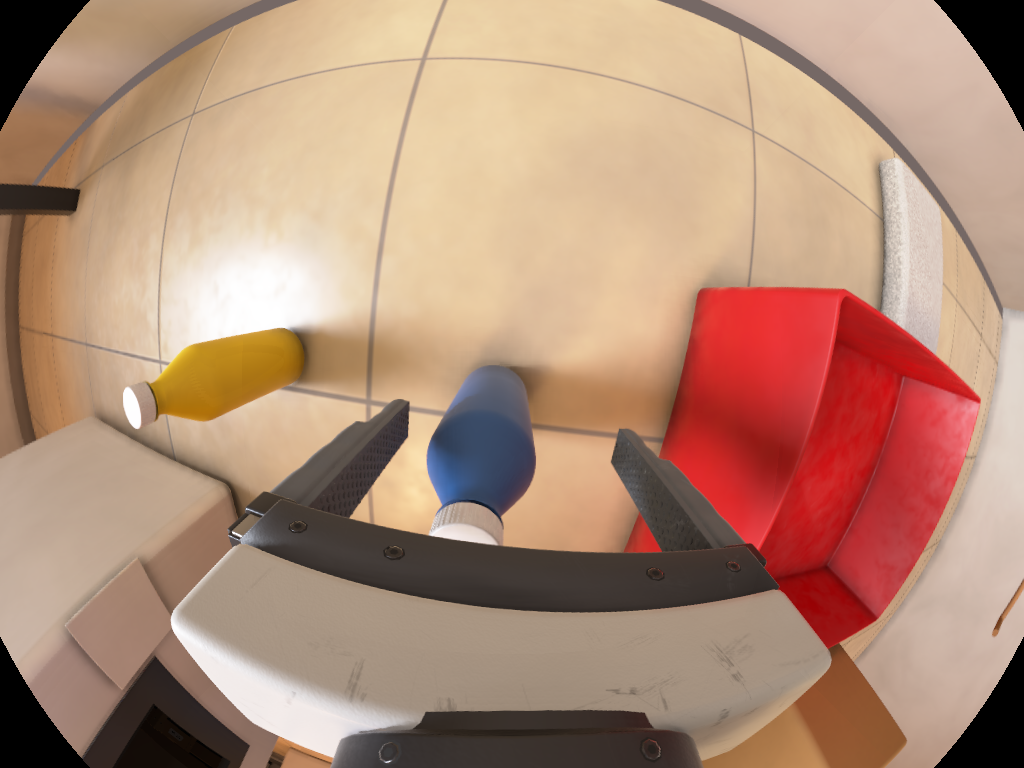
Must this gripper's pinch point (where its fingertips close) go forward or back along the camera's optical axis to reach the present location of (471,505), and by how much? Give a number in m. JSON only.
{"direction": "back", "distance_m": 0.067}

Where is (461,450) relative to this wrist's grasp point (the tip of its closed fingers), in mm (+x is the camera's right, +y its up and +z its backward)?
(-27, -5, 28)

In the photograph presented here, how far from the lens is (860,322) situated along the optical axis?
0.590 ft

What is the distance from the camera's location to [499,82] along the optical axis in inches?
10.96

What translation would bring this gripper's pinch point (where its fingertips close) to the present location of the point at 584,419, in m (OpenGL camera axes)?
(0.078, -0.009, -0.162)

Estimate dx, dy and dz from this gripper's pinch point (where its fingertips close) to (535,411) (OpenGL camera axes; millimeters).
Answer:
(24, 1, -160)

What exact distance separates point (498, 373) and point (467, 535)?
19.8 cm

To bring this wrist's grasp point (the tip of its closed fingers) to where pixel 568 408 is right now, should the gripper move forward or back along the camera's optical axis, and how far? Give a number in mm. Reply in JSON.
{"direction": "forward", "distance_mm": 159}

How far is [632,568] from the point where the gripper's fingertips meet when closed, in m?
0.141

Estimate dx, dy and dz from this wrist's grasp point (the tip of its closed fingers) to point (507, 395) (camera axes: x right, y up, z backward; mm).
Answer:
(-4, 22, -45)

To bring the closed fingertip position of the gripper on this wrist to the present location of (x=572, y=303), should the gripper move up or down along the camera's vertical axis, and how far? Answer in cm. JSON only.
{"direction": "up", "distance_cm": 11.2}

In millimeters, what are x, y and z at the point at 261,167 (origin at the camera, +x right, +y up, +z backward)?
(-319, 275, -293)

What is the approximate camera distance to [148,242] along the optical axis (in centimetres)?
30.4

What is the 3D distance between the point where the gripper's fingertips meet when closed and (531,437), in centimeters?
1.7

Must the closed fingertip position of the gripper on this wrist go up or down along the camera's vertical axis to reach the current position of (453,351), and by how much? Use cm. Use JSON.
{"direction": "up", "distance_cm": 6.4}

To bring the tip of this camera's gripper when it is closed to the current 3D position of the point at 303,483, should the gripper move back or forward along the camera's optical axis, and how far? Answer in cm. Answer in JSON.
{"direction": "back", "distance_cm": 11.0}

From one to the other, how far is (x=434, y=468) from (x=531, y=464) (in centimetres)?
5.7

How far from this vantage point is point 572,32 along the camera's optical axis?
256mm

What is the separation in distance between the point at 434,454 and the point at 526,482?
5.6cm

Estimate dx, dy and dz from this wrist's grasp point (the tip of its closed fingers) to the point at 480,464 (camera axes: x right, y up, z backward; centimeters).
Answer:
(-1.7, -1.0, 3.6)
